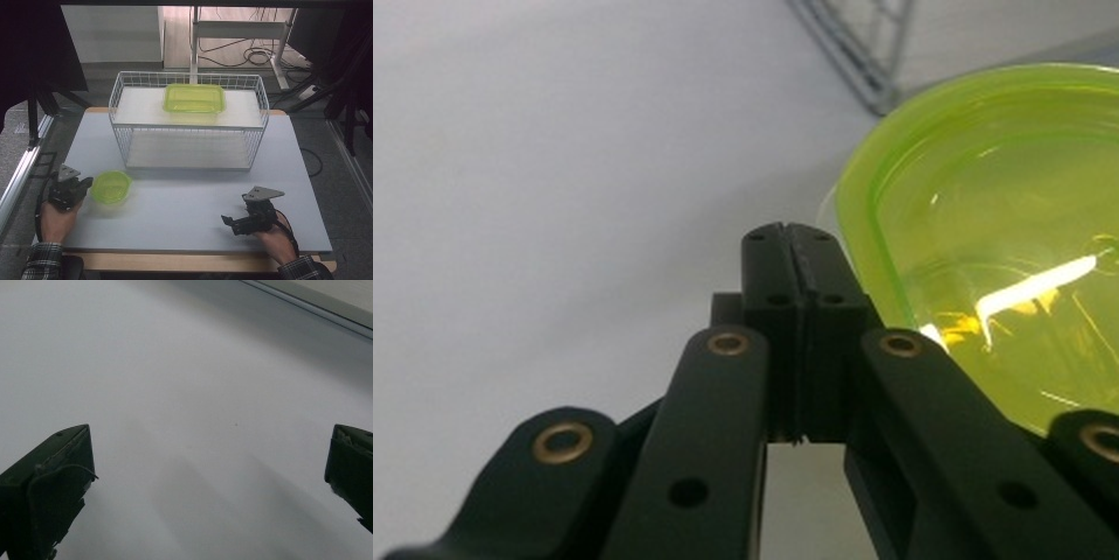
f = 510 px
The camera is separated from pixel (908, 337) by eighty-one millimetres.
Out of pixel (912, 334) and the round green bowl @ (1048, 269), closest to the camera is pixel (912, 334).
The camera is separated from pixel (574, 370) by one hundred fifty-one millimetres.
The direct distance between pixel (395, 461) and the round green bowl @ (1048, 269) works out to two hundred two millimetres.
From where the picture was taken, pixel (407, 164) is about one hundred ninety-six millimetres away.
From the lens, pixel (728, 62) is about two hundred twenty millimetres away.
